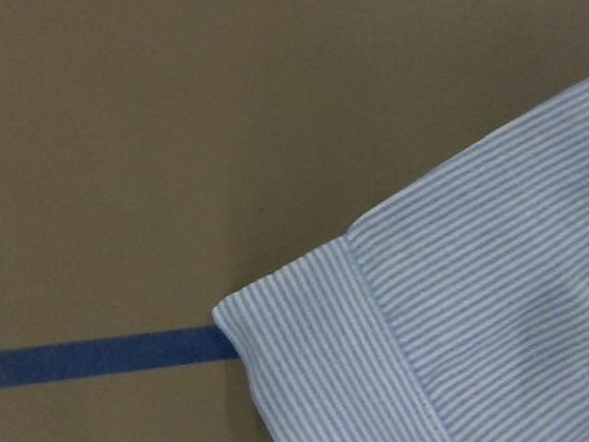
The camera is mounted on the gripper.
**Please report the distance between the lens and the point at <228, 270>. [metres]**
0.182 metres

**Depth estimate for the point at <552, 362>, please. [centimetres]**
19.1 centimetres

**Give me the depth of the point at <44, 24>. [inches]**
6.8 inches

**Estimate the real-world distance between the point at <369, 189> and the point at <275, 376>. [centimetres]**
5.9 centimetres

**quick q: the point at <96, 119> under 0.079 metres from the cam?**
No

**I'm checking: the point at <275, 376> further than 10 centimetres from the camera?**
Yes

